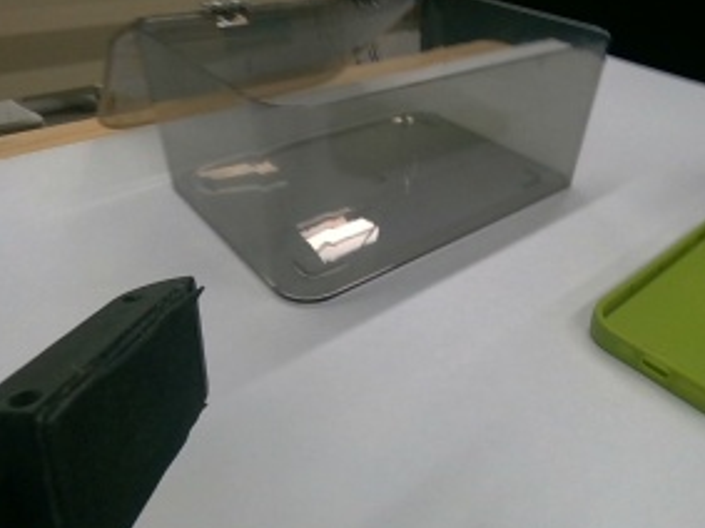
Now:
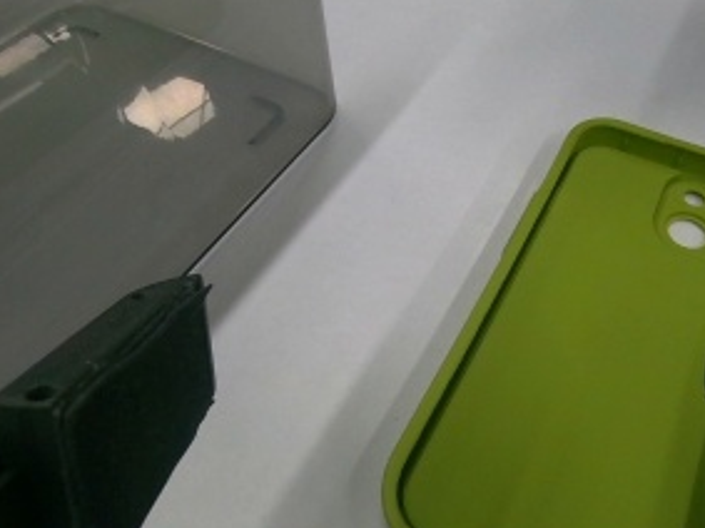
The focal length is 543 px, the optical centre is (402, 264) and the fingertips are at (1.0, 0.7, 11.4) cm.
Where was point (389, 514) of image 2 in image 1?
[599, 318]
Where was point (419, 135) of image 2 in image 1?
[618, 205]
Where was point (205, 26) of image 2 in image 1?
[497, 134]
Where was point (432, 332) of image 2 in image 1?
[613, 282]
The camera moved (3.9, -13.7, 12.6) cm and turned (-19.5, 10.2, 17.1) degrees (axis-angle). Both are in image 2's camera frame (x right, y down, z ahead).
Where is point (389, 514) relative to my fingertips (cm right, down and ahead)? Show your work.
In image 1: (599, 318)
Lens distortion: small
With the camera's turn undone = (599, 318) rotated by (19.5, -10.2, -17.1) degrees = (481, 88)
Disparity in y = 88 - 514 = -426 px
Pixels from centre = 88 - 264 = -176 px
Depth = (focal length * move down - pixels from centre * move ahead) / disparity = (543 * (-13.7) - (-176) * 12.6) / (-426) = (-7439.1 - (-2217.6)) / (-426) = -5221.5 / (-426) = 12.3 cm
Right of the camera = (x - centre x) * depth / focal length = (389 - 402) * 12.3 / 543 = -0.3 cm
Down from the camera = (y - centre y) * depth / focal length = (514 - 264) * 12.3 / 543 = 5.7 cm
Offset = (right, down, depth) - fingertips = (-0.3, 5.7, 12.3) - (1.0, 0.7, 11.4) = (-1.3, 5.0, 0.9) cm
Between the fingers? no
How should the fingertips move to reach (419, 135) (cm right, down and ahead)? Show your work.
In image 1: (618, 205)
Lens distortion: small
With the camera's turn undone = (618, 205) rotated by (19.5, -10.2, -17.1) degrees = (475, -40)
Disparity in y = -40 - 135 = -175 px
Pixels from centre = -40 - 264 = -304 px
Depth = (focal length * move down - pixels from centre * move ahead) / disparity = (543 * (-13.7) - (-304) * 12.6) / (-175) = (-7439.1 - (-3830.4)) / (-175) = -3608.7 / (-175) = 20.6 cm
Right of the camera = (x - centre x) * depth / focal length = (419 - 402) * 20.6 / 543 = 0.6 cm
Down from the camera = (y - centre y) * depth / focal length = (135 - 264) * 20.6 / 543 = -4.9 cm
Offset = (right, down, depth) - fingertips = (0.6, -4.9, 20.6) - (1.0, 0.7, 11.4) = (-0.4, -5.6, 9.2) cm
Between the fingers? no
